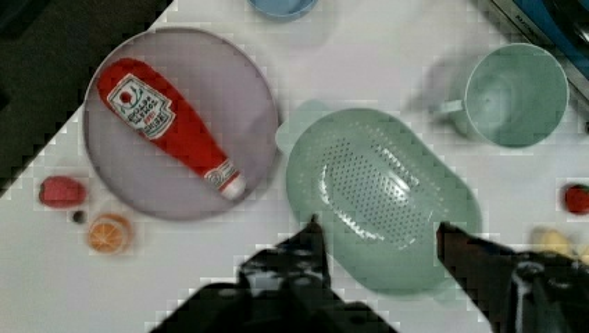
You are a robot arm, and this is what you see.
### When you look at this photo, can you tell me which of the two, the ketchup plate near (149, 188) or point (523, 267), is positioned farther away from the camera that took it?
ketchup plate near (149, 188)

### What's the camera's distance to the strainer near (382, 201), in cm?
52.4

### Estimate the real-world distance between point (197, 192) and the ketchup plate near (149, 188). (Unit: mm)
63

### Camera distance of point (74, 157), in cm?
57.6

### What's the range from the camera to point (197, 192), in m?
0.568

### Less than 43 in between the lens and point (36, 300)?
yes

